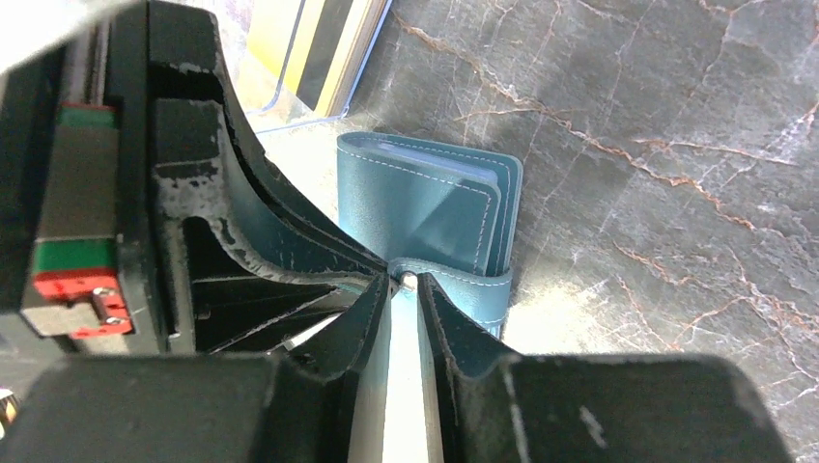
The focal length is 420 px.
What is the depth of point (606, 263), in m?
0.139
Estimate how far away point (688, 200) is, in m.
0.119
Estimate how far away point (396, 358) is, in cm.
21.5
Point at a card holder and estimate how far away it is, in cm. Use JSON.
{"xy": [428, 192], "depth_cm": 14.6}
